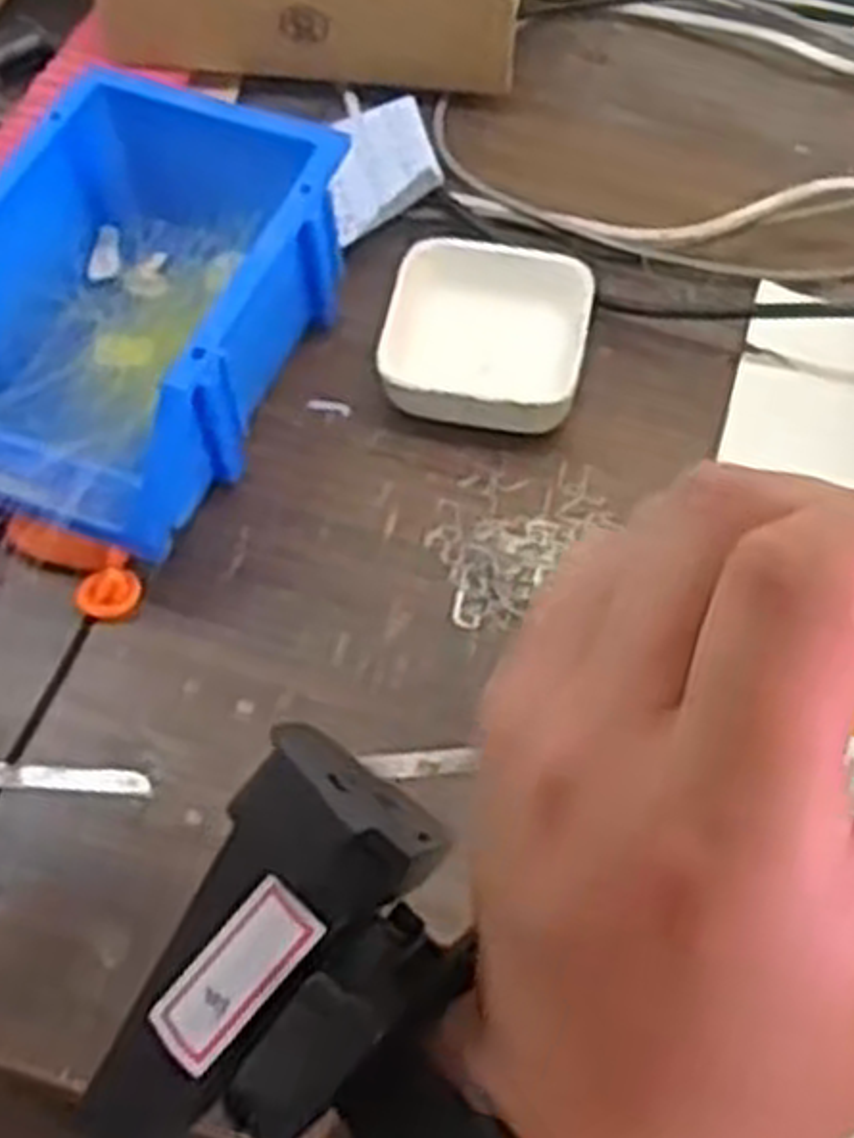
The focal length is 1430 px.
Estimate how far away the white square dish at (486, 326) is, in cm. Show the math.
Opposite edges: (377, 338), (589, 336)
Real size ≈ 8.9 cm
Size in pixels = √((589 − 377)² + (338 − 336)²) = 212 px
Depth = focal length × real size / size in pixels = 1430 × 8.9 / 212 = 60.0 cm
